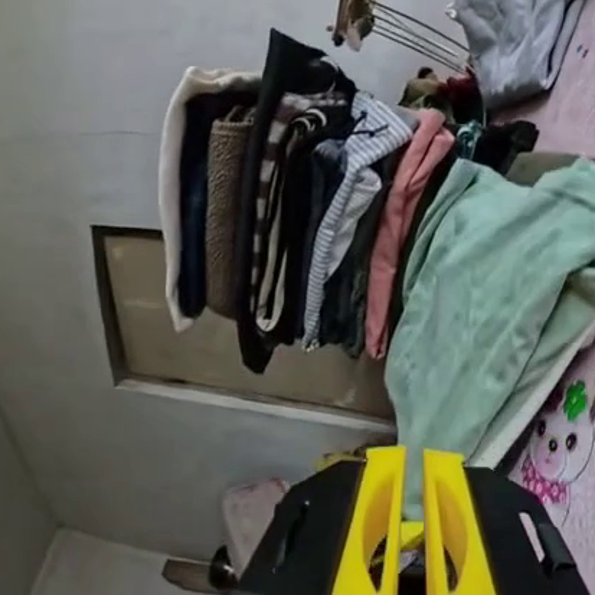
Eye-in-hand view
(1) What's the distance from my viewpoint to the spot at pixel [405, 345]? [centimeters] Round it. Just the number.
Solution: 65
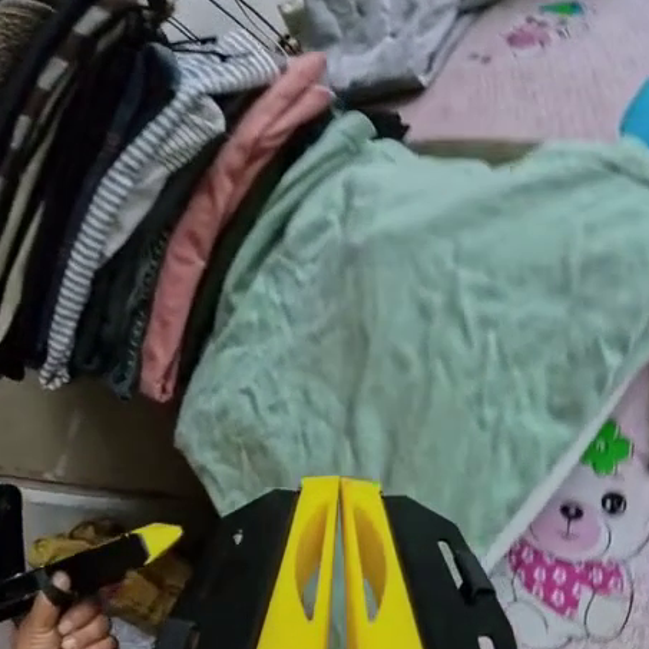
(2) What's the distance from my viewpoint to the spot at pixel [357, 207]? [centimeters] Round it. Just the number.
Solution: 39
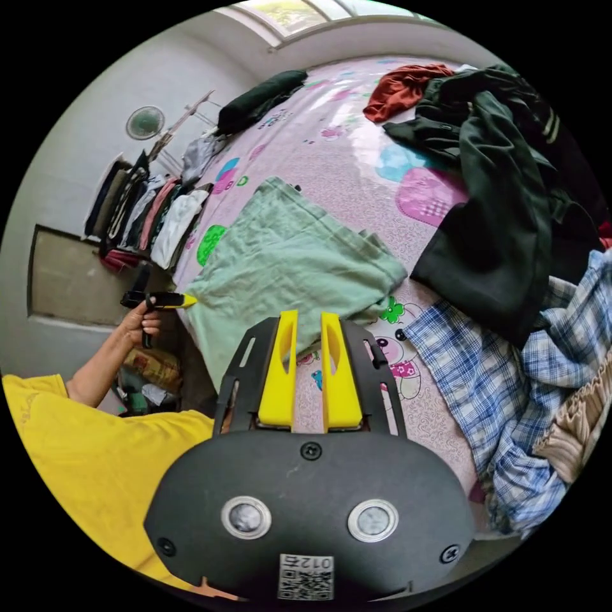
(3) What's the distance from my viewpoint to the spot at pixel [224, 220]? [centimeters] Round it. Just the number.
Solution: 54
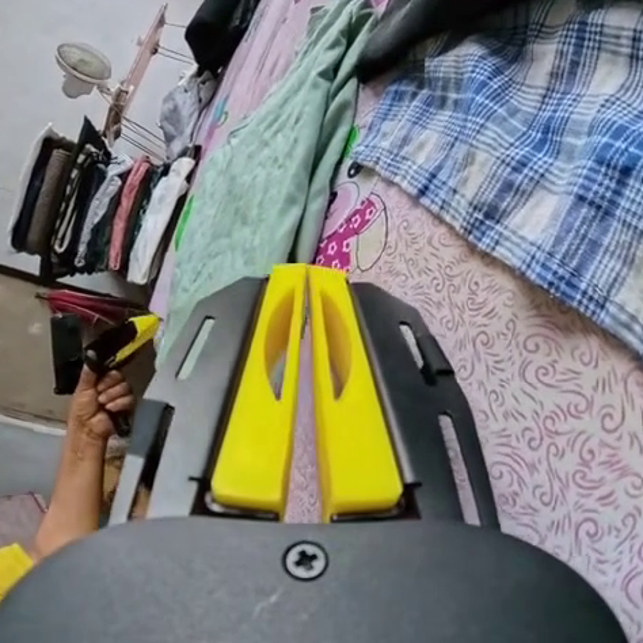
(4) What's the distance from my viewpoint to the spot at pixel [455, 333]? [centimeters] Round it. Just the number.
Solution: 16
